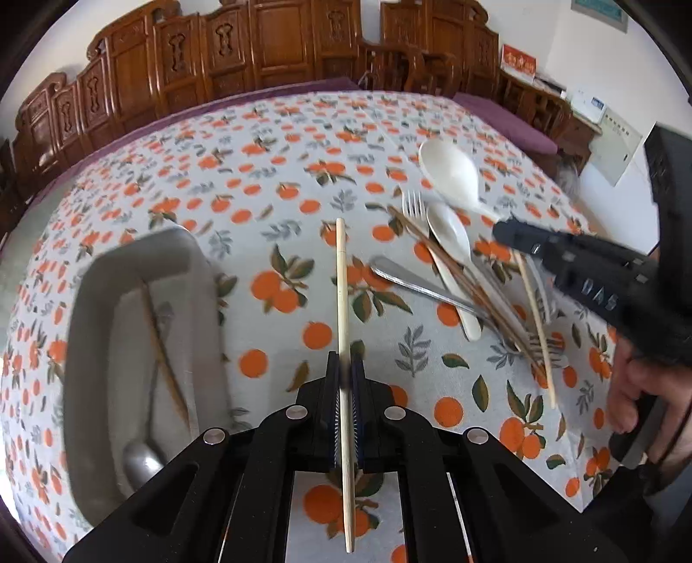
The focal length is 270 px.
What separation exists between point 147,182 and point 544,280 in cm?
49.1

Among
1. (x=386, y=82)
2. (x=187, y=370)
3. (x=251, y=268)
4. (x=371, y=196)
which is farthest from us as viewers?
(x=386, y=82)

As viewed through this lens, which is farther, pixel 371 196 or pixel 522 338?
pixel 371 196

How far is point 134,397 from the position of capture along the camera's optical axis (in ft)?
0.477

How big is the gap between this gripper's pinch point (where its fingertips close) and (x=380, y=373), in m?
0.052

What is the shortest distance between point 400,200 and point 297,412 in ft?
0.803

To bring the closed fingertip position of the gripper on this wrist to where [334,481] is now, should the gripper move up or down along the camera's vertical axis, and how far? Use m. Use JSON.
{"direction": "down", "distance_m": 0.079}

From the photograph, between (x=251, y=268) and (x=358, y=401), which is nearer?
(x=358, y=401)

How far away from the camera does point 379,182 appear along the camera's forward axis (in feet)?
0.932

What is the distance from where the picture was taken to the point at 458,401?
16.2 centimetres

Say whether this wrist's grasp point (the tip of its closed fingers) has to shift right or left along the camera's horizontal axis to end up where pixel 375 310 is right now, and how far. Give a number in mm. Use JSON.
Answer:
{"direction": "right", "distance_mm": 22}

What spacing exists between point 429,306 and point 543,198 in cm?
30.5

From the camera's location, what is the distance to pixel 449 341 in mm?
186

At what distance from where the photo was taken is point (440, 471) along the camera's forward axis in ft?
0.178

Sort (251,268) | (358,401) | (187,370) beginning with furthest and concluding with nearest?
(251,268), (187,370), (358,401)

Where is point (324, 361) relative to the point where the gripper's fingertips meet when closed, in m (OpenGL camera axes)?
(-0.014, -0.010, -0.045)

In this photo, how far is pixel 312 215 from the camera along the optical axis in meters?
0.248

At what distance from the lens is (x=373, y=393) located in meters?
0.092

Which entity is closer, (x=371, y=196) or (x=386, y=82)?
(x=371, y=196)

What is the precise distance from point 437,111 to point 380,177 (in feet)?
1.146

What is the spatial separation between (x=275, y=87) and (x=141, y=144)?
735 millimetres

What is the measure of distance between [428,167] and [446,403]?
17.4 centimetres

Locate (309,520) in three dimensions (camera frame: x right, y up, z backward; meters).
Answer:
(-0.022, -0.138, -0.118)

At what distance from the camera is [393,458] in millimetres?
66

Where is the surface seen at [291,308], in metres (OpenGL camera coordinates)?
(-0.040, -0.010, -0.195)

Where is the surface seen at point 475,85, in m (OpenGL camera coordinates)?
(0.700, 1.126, -0.967)

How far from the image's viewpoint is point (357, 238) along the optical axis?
23.4cm
